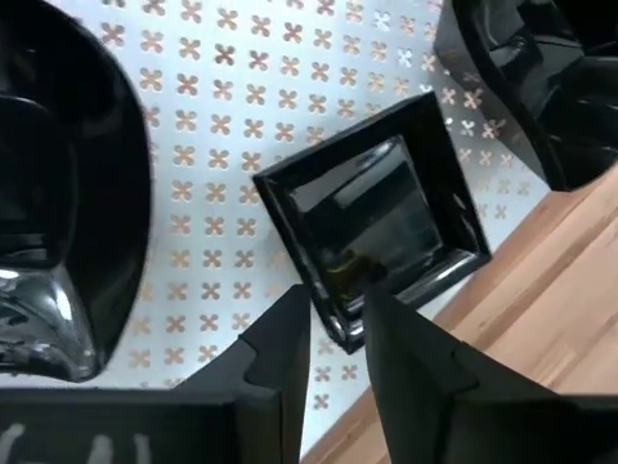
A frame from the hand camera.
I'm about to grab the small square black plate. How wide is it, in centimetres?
6.4
